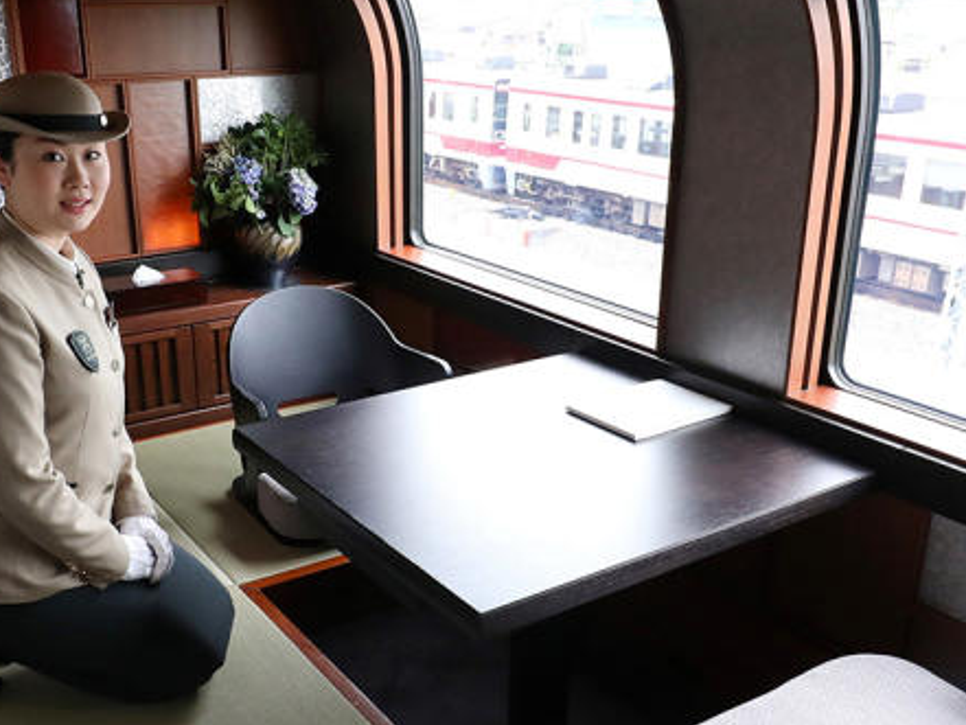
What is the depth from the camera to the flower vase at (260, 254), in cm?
446.9
